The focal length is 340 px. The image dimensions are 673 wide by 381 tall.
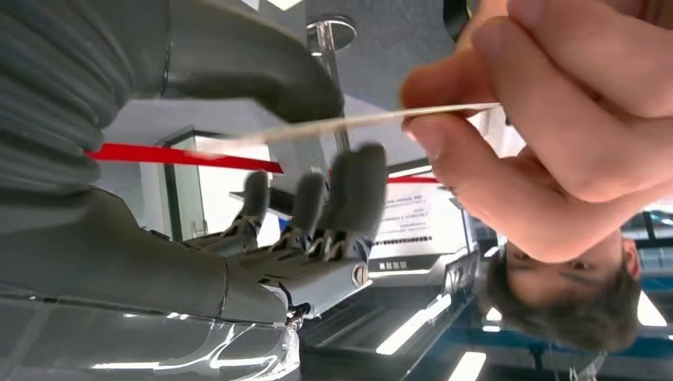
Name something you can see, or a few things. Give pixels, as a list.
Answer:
- thin card [348, 122]

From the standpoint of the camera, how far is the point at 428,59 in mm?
2302
